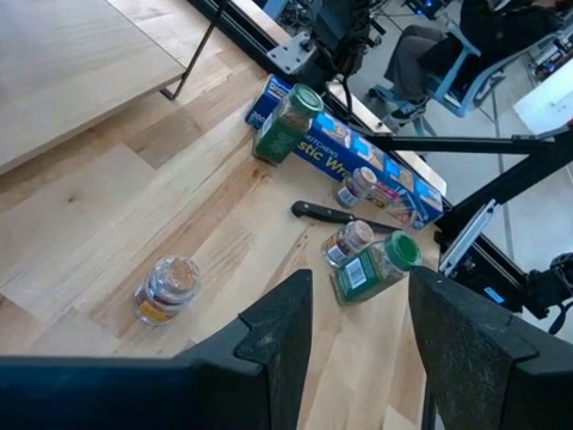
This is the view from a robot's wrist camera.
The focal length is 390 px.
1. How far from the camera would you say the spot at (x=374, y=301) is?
about 49.8 centimeters
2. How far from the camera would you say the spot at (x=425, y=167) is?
about 79.5 centimeters
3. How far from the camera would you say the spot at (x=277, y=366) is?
about 6.5 centimeters
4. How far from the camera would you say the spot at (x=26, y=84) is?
about 34.0 centimeters
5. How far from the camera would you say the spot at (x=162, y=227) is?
about 38.8 centimeters
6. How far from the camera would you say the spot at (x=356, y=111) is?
about 75.5 centimeters
